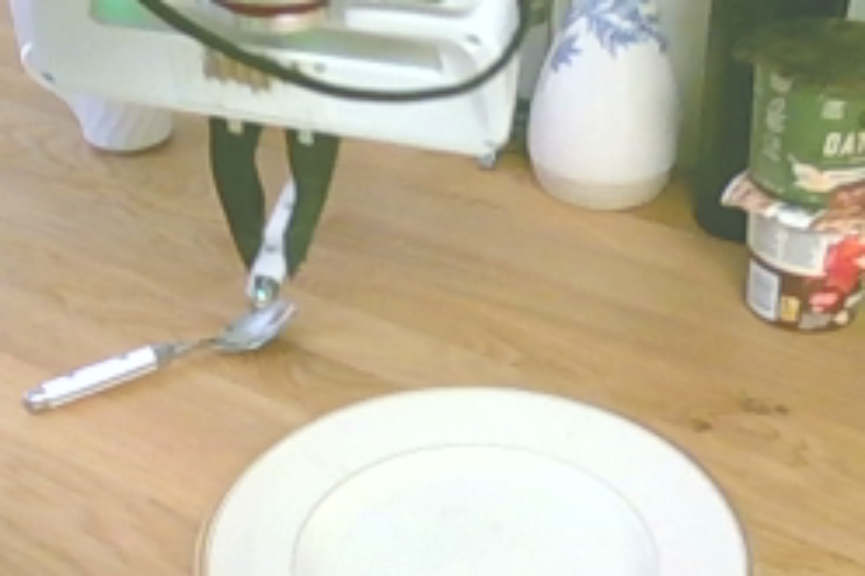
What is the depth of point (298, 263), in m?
0.636
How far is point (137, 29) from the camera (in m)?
0.541
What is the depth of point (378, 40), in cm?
52.8
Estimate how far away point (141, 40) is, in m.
0.545
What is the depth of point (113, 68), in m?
0.558
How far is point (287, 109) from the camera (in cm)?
55.8
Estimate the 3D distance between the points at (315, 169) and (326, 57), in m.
0.063
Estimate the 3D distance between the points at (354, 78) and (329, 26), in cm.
2.3
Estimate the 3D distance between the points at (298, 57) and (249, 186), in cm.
8.1
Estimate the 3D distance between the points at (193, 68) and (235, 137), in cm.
4.1
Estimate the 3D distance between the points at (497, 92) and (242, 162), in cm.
12.5
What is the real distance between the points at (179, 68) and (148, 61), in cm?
1.3
